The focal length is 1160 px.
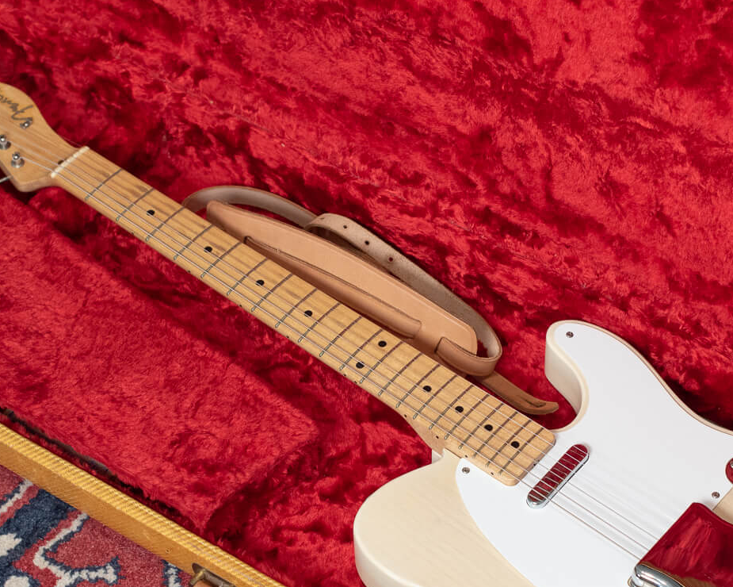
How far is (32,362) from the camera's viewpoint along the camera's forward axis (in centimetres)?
146

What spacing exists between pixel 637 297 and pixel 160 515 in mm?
616

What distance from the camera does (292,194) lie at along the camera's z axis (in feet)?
5.27

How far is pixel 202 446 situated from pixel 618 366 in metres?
0.51

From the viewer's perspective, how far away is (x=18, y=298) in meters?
1.52

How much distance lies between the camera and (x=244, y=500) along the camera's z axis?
4.55ft

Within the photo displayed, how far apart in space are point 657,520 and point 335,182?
0.61m

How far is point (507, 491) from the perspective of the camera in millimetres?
1284

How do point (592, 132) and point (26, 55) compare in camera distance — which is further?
point (26, 55)

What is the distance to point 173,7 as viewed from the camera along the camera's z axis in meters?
1.54

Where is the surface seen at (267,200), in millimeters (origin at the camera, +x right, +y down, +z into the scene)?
(-133, -124, 1581)

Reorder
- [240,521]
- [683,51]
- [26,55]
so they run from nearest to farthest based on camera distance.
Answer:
1. [683,51]
2. [240,521]
3. [26,55]

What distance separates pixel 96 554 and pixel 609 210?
767 mm

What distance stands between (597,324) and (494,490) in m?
0.28

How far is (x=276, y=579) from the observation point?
1298 mm

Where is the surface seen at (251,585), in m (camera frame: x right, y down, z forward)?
(-0.13, 0.32, 1.28)

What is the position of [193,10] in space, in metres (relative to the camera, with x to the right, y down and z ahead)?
(-0.22, -0.36, 1.52)

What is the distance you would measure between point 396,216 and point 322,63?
214mm

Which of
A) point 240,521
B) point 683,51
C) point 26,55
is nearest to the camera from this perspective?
point 683,51

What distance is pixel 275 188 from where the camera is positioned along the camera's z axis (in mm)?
1617

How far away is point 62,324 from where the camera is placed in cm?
150

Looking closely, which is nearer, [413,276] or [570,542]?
[570,542]

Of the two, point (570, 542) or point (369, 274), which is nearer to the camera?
point (570, 542)
